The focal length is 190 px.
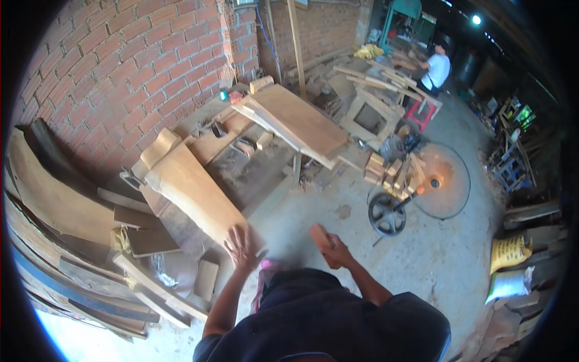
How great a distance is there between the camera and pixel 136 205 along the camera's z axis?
827mm

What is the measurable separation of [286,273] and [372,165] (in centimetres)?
138.1

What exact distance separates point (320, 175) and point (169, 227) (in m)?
1.222

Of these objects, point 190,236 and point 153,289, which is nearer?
point 190,236

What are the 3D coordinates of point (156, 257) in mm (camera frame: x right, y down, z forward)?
(-746, 425, 782)

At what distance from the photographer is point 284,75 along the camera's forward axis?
1693mm

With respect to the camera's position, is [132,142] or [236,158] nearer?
[236,158]

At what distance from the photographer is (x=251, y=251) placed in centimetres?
56.4

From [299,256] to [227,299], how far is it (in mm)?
916

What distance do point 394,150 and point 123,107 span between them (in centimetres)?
237.2

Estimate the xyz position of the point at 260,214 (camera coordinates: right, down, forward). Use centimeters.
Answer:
(-21.3, 24.4, 134.4)

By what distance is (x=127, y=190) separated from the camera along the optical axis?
0.876 m

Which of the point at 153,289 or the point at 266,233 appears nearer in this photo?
the point at 153,289

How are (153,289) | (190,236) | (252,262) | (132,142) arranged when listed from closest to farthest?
1. (252,262)
2. (190,236)
3. (153,289)
4. (132,142)

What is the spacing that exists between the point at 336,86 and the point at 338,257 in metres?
1.785

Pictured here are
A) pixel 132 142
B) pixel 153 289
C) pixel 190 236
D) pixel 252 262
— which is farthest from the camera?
pixel 132 142

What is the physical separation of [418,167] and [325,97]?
120.7cm

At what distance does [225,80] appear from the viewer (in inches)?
48.06

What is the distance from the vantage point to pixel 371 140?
1.718m

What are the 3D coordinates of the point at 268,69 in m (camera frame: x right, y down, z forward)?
(-0.211, -1.091, 1.564)

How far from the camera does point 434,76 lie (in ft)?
4.466

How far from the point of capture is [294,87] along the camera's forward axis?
1.736 m

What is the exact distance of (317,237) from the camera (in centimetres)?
62.2
